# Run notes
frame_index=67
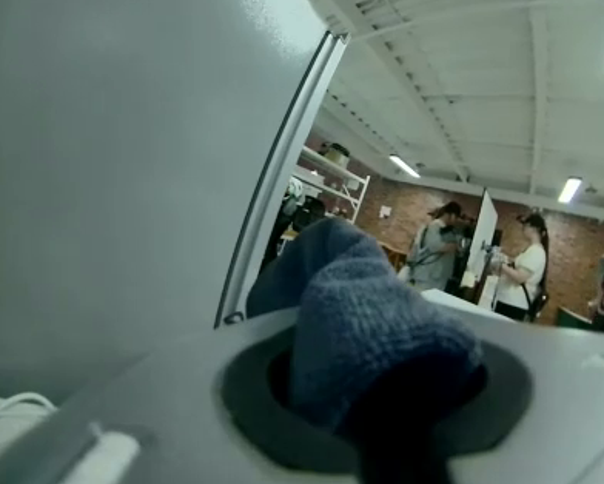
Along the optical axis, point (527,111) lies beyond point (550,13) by 3.5 ft.
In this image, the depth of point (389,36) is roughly 5.1 ft.
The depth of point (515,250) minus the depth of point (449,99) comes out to 4.2 ft.
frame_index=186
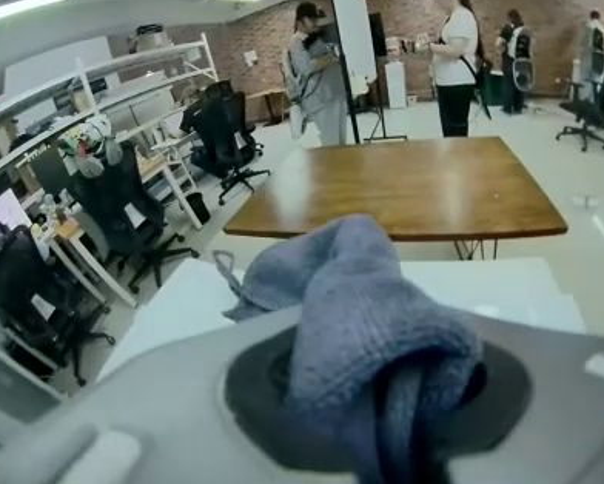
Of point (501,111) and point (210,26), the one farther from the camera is point (210,26).
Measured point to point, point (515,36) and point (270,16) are 14.7 ft apart.
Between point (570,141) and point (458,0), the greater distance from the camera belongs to point (570,141).
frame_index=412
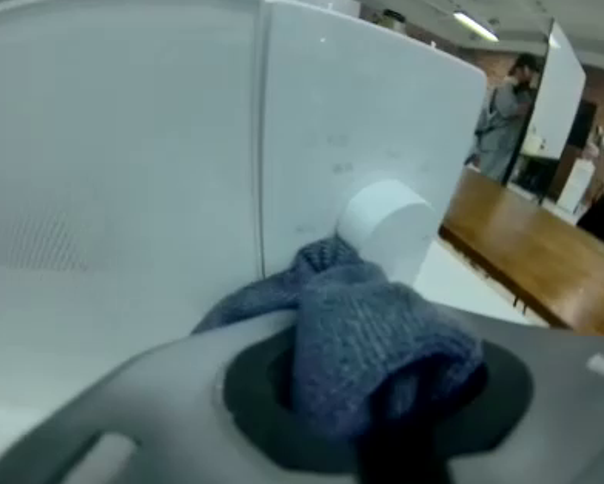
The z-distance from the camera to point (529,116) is 2.5 ft.
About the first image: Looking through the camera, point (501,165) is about 9.9 ft away.
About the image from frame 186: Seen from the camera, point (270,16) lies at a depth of 11.0 ft.
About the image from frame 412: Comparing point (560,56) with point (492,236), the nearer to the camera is point (492,236).
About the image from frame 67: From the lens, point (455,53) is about 4.4 ft away.
